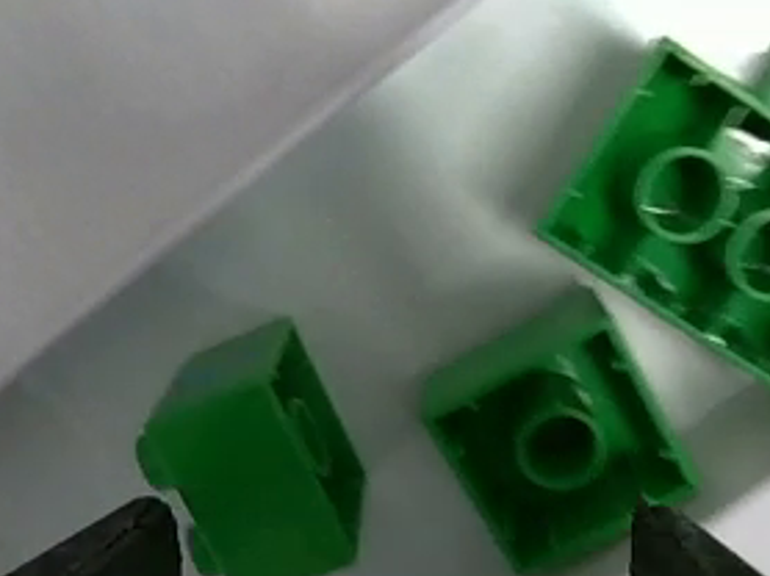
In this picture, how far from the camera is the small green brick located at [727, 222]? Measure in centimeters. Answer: 15.5 centimeters.
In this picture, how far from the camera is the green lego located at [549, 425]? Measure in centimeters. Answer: 16.7 centimeters.
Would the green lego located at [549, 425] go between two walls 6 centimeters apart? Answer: Yes.
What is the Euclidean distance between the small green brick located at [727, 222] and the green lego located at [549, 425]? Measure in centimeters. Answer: 4.0 centimeters.
